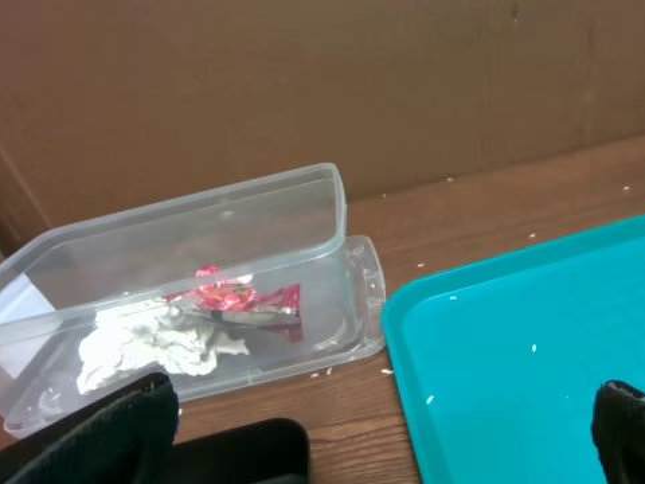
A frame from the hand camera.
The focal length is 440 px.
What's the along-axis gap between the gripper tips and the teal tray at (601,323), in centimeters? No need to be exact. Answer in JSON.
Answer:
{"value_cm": 19}
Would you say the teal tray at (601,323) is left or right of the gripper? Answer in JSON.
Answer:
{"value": "right"}
